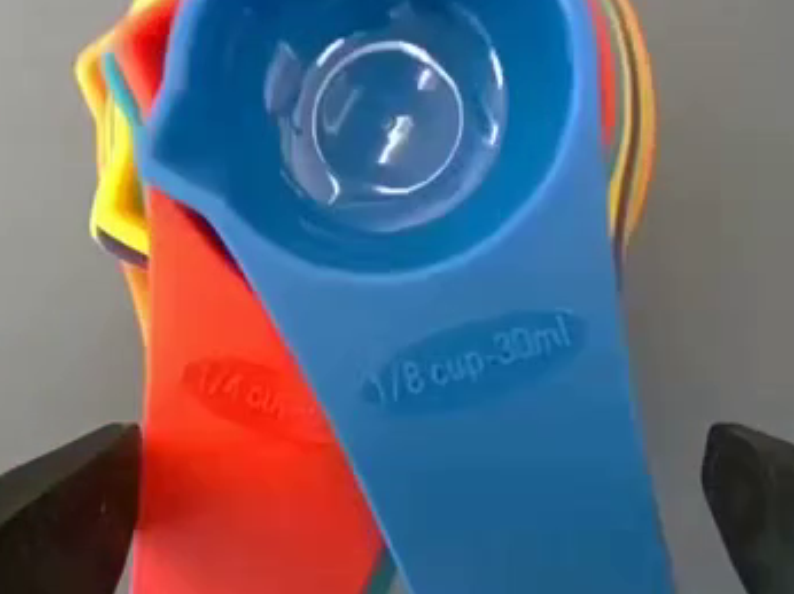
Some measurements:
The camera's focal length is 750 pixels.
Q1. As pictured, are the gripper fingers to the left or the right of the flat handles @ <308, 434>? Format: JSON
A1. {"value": "right"}

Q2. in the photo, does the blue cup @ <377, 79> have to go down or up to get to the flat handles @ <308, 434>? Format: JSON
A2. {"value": "down"}

